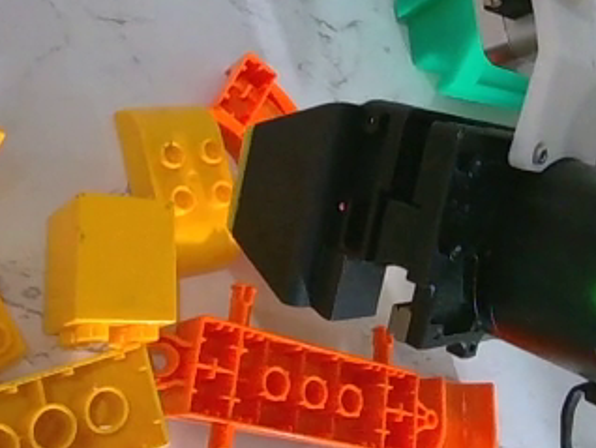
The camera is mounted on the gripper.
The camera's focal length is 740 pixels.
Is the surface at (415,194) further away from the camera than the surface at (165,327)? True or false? False.
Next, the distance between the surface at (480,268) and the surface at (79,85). About 6 inches.
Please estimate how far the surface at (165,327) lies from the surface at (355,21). Roughly 7 inches in a straight line.
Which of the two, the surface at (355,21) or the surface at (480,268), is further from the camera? The more distant is the surface at (355,21).
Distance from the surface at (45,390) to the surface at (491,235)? Somewhere around 5 inches.
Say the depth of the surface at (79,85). Depth: 10 inches.
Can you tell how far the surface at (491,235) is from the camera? The depth is 8 inches.
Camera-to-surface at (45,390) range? Roughly 8 inches from the viewpoint.
